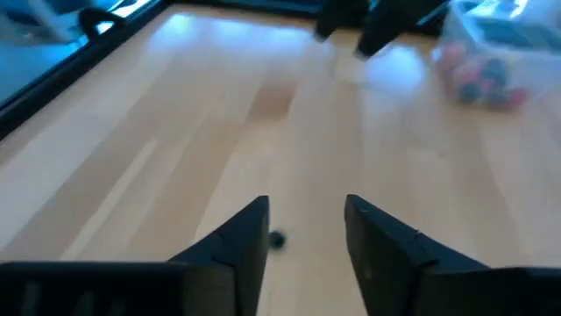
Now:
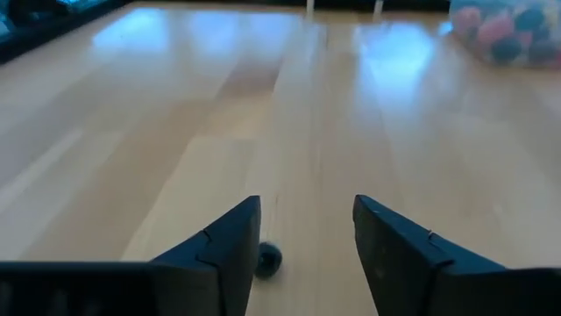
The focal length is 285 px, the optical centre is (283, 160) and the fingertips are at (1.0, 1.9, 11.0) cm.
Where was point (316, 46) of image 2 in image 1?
[324, 68]
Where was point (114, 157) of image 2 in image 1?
[180, 165]
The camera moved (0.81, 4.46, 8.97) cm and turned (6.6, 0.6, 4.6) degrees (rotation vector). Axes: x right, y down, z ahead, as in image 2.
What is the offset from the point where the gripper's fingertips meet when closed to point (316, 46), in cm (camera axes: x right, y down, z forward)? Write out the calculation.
Match in image 1: (324, 68)
Lens distortion: small
Corrected for the turn = (324, 68) rotated by (-6.6, -0.6, -4.6) degrees = (314, 100)
Disparity in y = 100 − 46 = 54 px
Pixels from centre = 100 − 160 = -60 px
Depth = (focal length × move down − pixels from centre × move ahead) / disparity = (285 × 4.46 − (-60) × 8.97) / 54 = (1271.1 − (-538.2)) / 54 = 1809.3 / 54 = 33.5 cm
Right of the camera ≈ 4.0 cm
Down from the camera ≈ -13.5 cm
Offset = (right, down, depth) − fingertips = (4.0, -13.5, 33.5) − (1.0, 1.9, 11.0) = (3.0, -15.4, 22.5) cm
Between the fingers? no
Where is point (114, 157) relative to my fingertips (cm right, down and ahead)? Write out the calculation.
Match in image 1: (180, 165)
Lens distortion: small
Corrected for the turn = (180, 165) rotated by (-6.6, -0.6, -4.6) degrees = (178, 207)
Disparity in x = 178 − 114 = 64 px
Pixels from centre = 178 − 283 = -105 px
Depth = (focal length × move right − pixels from centre × move ahead) / disparity = (285 × 0.81 − (-105) × 8.97) / 64 = (230.85 − (-941.85)) / 64 = 1172.7 / 64 = 18.3 cm
Right of the camera = (x − centre x) × depth / focal length = (114 − 283) × 18.3 / 285 = -10.9 cm
Down from the camera = (y − centre y) × depth / focal length = (157 − 160) × 18.3 / 285 = -0.2 cm
Offset = (right, down, depth) − fingertips = (-10.9, -0.2, 18.3) − (1.0, 1.9, 11.0) = (-11.9, -2.1, 7.3) cm
Between the fingers? no
